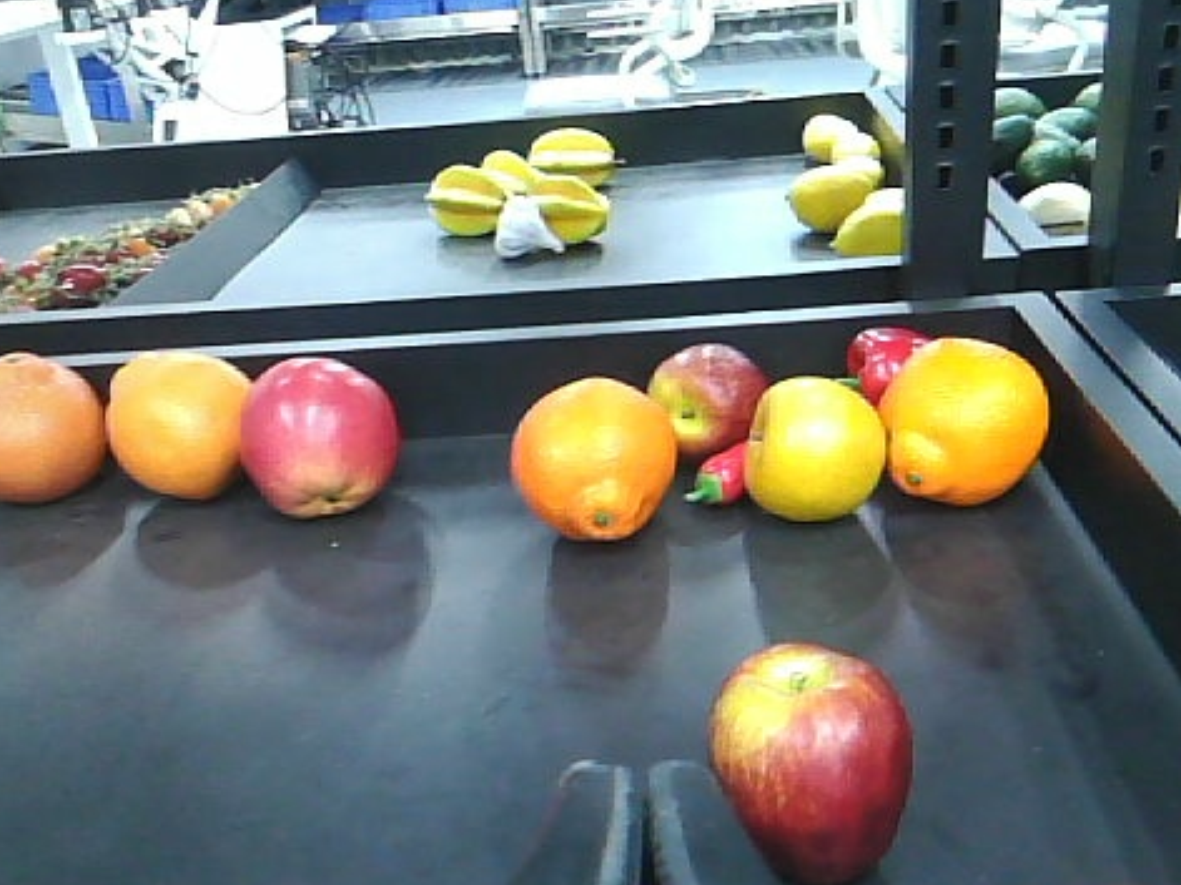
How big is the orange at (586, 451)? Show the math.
Actual size ≈ 9.2 cm
Opposite edges: (527, 409), (658, 503)
Apparent size = √((658 − 527)² + (503 − 409)²) = 161 px
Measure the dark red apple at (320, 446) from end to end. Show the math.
Actual size ≈ 9.6 cm
Opposite edges: (320, 357), (320, 515)
Apparent size = 515 − 357 = 158 px
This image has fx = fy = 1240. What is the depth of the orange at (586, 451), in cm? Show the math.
Distance from the camera = focal length × actual size ÷ apparent size = 1240 × 9.2 ÷ 161 = 70.9 cm
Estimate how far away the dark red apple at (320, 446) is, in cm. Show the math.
Distance from the camera = focal length × actual size ÷ apparent size = 1240 × 9.6 ÷ 158 = 75.3 cm
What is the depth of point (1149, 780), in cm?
50.6
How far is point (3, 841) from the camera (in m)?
0.53
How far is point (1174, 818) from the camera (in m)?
0.48
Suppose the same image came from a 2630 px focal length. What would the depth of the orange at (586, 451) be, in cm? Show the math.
Distance from the camera = focal length × actual size ÷ apparent size = 2630 × 9.2 ÷ 161 = 150.3 cm
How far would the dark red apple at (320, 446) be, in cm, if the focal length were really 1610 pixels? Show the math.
Distance from the camera = focal length × actual size ÷ apparent size = 1610 × 9.6 ÷ 158 = 97.8 cm
